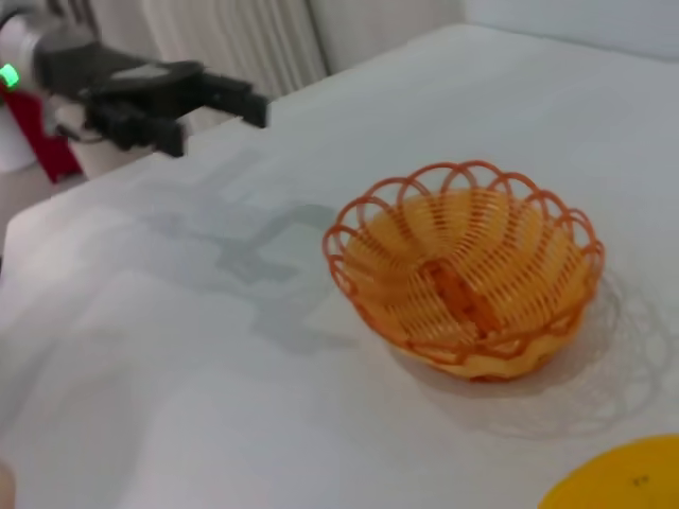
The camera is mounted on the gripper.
Q1. Between pixel [245, 444] and pixel [456, 207], how far is it? (Unit: cm)
A1. 19.4

Q2. Find the distance between pixel [245, 444] and the camera. (Unit: cm)
A2. 32.5

Q3. which is nearer, pixel [540, 60] or pixel [456, 207]
A3. pixel [456, 207]

Q4. For this image, determine the depth of pixel [264, 199]. (Unit: cm)
A4. 55.9

Q5. How far apart are pixel [264, 199] and pixel [540, 60] in real space, point to point? (Unit: cm)
A5. 31.4

Q6. Find the distance between pixel [332, 47] and the camera. (Unit: cm)
A6. 169.4

Q7. What is the distance between the camera and pixel [155, 408]? (Unit: cm)
A7. 36.9

